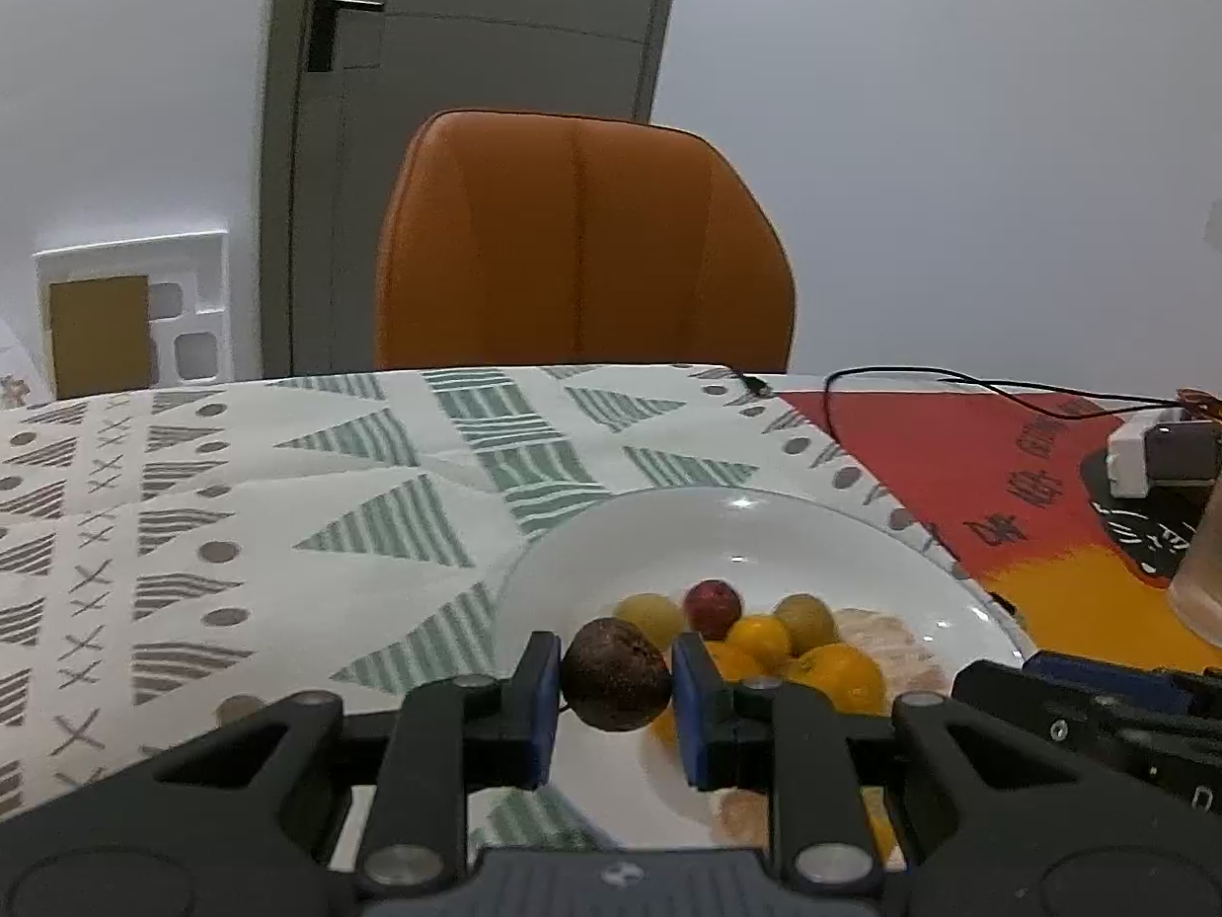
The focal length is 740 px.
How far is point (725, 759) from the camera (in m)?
0.097
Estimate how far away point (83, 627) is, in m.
0.232
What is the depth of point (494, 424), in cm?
42.6
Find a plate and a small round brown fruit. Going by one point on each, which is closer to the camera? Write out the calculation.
Plate: pixel (656, 540), depth ~ 31.1 cm
Small round brown fruit: pixel (613, 673), depth ~ 13.3 cm
Depths: 13.3 < 31.1
Closer to the camera: small round brown fruit
